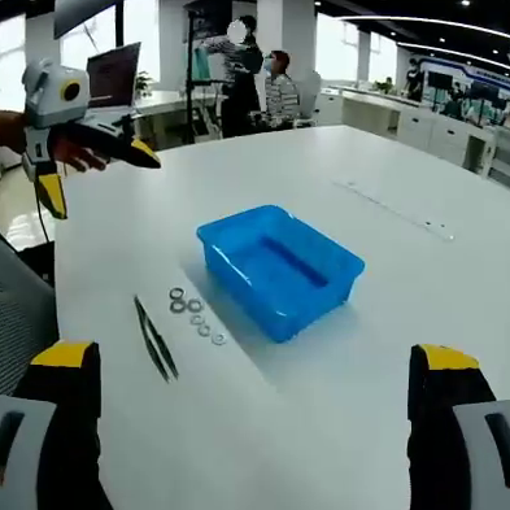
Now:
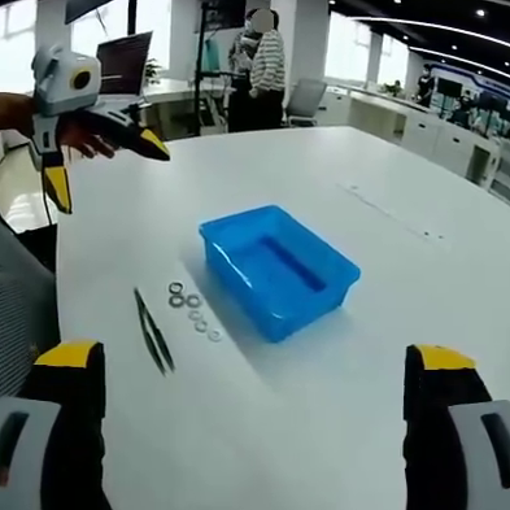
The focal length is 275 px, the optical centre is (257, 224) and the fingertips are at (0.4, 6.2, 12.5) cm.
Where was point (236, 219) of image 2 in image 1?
[234, 221]
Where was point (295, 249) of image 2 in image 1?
[296, 247]
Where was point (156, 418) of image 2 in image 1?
[160, 425]
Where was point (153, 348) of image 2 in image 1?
[155, 354]
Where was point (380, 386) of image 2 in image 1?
[390, 380]
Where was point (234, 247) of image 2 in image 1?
[233, 248]
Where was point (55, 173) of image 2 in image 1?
[48, 180]
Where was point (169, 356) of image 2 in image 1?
[172, 361]
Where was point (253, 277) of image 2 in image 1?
[254, 276]
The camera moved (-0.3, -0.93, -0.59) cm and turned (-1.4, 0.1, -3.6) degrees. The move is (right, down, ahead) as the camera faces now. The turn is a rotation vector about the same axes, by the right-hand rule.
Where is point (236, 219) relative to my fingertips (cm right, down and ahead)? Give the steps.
In image 1: (234, 221)
Lens distortion: small
Without the rotation = (234, 221) rotated by (1.4, -0.1, 3.6) degrees = (234, 213)
Parallax in y = 213 - 219 = -6 px, too small to triangulate
Estimated depth ~ 36.3 cm
Right of the camera = (x - centre x) * depth / focal length = (236 - 257) * 36.3 / 275 = -2.8 cm
Down from the camera = (y - centre y) * depth / focal length = (219 - 224) * 36.3 / 275 = -0.7 cm
Offset = (right, down, depth) - fingertips = (-2.8, -0.7, 36.3) - (0.4, 6.2, 12.5) = (-3.2, -6.9, 23.8) cm
Between the fingers? no
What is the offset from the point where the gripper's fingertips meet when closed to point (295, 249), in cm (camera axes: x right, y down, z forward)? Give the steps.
In image 1: (296, 247)
Lens distortion: small
Without the rotation = (296, 247) rotated by (1.4, -0.1, 3.6) degrees = (294, 243)
Parallax in y = 243 - 249 = -6 px, too small to triangulate
Estimated depth ~ 36.9 cm
Right of the camera = (x - centre x) * depth / focal length = (295 - 257) * 36.9 / 275 = 5.1 cm
Down from the camera = (y - centre y) * depth / focal length = (249 - 224) * 36.9 / 275 = 3.4 cm
Offset = (right, down, depth) - fingertips = (5.1, 3.4, 36.9) - (0.4, 6.2, 12.5) = (4.7, -2.8, 24.4) cm
Between the fingers? no
